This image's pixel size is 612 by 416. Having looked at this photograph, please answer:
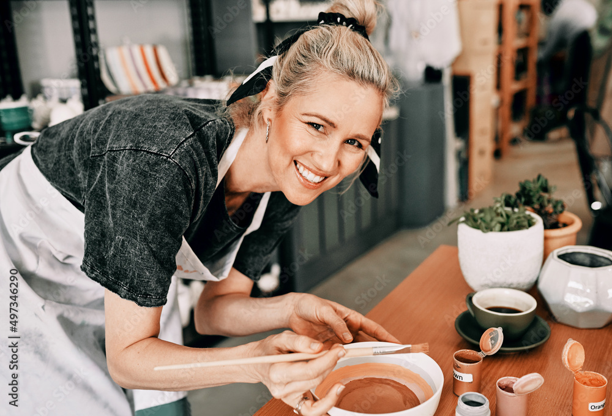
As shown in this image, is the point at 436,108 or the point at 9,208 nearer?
the point at 9,208

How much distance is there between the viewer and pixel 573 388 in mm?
814

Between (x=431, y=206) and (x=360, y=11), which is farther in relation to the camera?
(x=431, y=206)

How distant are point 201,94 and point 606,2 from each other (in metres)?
5.95

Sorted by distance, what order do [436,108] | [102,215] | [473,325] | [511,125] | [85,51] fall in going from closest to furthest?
[102,215], [473,325], [85,51], [436,108], [511,125]

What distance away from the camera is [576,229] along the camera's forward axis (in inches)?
46.8

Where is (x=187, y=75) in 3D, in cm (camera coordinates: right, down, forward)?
(-68, -76, 288)

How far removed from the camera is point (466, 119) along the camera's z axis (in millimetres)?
4039

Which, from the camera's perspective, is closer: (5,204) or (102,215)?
(102,215)

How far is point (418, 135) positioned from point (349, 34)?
8.76 feet

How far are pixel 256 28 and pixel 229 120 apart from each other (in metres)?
2.16

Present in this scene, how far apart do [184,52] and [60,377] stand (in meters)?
2.20

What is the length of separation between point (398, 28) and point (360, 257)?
1.68 metres

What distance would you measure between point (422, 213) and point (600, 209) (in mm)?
1567

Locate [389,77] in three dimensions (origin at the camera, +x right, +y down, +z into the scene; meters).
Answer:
(0.17, -0.26, 1.01)

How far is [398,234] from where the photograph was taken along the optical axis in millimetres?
3609

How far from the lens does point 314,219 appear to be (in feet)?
9.21

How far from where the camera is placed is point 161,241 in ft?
2.72

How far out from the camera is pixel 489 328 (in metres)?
0.90

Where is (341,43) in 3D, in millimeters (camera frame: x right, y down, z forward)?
(68, -316, 968)

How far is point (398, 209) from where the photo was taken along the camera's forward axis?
3.68 meters

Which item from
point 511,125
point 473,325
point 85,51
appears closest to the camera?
point 473,325

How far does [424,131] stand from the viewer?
3543 millimetres
